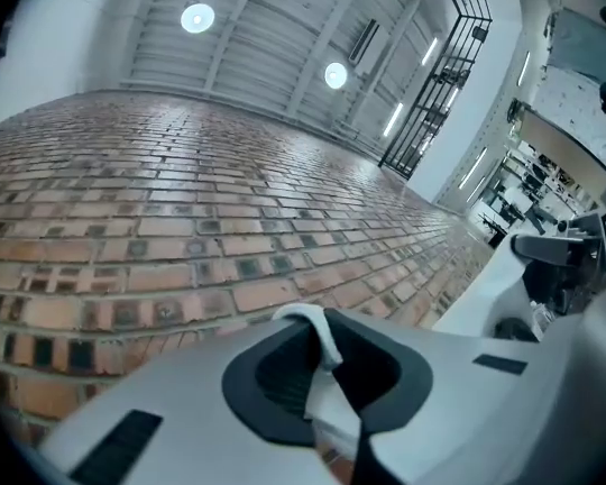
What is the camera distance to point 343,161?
1.747m

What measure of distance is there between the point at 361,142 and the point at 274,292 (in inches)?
223.07

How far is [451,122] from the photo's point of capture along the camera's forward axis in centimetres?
186.8

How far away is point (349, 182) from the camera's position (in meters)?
1.097

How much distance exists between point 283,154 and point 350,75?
14.658ft

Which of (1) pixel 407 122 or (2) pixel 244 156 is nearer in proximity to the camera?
(2) pixel 244 156

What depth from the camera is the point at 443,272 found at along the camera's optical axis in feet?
2.118

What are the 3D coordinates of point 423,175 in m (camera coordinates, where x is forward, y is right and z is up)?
(2.534, 2.233, 1.216)

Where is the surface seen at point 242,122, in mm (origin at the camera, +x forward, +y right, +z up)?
(1401, -619, 1159)

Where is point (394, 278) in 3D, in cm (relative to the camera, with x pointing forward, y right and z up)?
(47.0, 27.5, -11.6)

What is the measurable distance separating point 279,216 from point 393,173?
387.6cm

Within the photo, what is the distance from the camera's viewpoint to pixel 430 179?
2.441 meters

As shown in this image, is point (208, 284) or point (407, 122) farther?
point (407, 122)

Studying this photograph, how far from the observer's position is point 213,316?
23.8 cm

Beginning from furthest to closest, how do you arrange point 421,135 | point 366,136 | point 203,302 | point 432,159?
point 366,136 > point 421,135 > point 432,159 > point 203,302

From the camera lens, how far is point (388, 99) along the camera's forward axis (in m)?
3.804

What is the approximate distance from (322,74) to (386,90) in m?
2.256

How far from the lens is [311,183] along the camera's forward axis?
788 mm

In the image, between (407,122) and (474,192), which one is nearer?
(407,122)

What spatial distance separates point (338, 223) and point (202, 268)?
1.456 ft

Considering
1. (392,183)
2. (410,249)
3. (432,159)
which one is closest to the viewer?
(410,249)

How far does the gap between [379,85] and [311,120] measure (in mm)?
2436

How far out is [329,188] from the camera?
2.766ft
